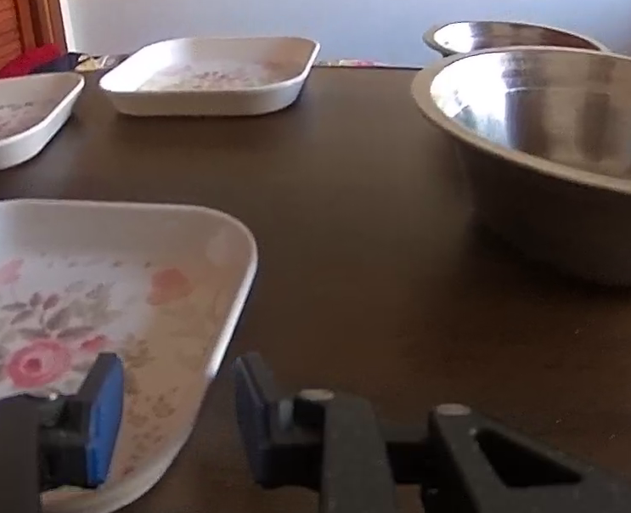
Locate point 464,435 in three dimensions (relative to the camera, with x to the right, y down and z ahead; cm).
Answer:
(2.2, 2.6, 8.7)

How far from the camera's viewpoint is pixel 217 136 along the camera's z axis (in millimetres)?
364

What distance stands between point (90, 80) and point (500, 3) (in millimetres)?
1779

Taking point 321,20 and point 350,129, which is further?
point 321,20

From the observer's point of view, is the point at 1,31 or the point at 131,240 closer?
the point at 131,240

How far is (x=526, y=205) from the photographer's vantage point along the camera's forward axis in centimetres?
21.1

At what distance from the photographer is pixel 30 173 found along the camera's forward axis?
1.078ft

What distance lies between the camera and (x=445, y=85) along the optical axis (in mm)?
269

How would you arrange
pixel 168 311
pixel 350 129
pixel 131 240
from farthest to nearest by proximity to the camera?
1. pixel 350 129
2. pixel 131 240
3. pixel 168 311

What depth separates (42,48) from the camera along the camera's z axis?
1.253m

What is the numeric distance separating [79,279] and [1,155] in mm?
139

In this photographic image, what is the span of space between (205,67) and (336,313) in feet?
1.060

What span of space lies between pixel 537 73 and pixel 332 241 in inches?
5.41

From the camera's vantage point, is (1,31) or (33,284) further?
(1,31)

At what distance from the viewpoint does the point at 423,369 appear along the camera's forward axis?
19.4 cm

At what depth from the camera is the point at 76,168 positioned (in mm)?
330

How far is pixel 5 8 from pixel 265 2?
42.73 inches

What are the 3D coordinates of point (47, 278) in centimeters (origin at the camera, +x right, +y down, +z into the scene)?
(-10.5, 0.9, 23.3)

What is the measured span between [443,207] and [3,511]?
24.9cm

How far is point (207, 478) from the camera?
157mm

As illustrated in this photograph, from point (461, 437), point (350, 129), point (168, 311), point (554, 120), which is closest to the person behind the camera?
point (461, 437)

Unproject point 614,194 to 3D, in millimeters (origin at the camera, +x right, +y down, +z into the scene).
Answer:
(92, -17, 176)

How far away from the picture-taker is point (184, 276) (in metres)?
0.234
